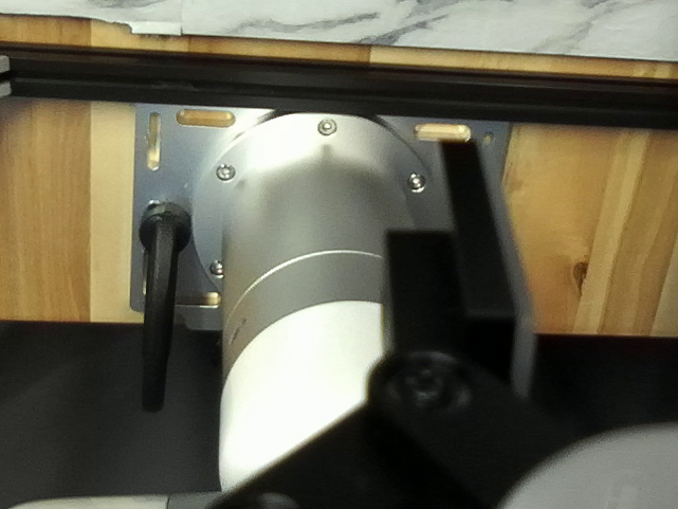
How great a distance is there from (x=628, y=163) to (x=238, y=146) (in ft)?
0.670

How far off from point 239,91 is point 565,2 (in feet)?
0.530

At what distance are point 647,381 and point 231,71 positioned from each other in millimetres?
314

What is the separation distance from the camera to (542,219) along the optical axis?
0.596 m

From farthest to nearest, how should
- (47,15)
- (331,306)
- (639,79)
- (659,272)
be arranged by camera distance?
(659,272), (639,79), (47,15), (331,306)

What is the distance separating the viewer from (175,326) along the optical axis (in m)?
0.609

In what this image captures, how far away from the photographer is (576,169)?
582mm

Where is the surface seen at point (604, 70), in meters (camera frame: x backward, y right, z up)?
(-0.550, 0.132, 0.092)

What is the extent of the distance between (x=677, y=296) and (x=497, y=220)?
0.536 m

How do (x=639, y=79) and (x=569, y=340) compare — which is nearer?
(x=639, y=79)

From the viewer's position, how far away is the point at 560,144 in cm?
57.2

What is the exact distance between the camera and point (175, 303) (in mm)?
577

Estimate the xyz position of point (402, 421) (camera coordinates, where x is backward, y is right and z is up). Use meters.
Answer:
(-0.103, 0.006, -0.015)

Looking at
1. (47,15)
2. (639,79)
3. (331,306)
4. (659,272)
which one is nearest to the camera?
(331,306)

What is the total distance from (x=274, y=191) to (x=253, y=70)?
0.067 m

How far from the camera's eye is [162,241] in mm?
564

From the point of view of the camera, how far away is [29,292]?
1.936 ft

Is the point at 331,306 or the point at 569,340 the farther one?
the point at 569,340

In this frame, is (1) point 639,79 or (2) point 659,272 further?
(2) point 659,272

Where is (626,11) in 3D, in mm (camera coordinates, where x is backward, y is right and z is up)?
(-532, 139, 118)

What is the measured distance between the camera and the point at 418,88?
539mm

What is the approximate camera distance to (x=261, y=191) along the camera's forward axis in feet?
1.687

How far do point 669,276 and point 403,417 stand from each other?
0.551m
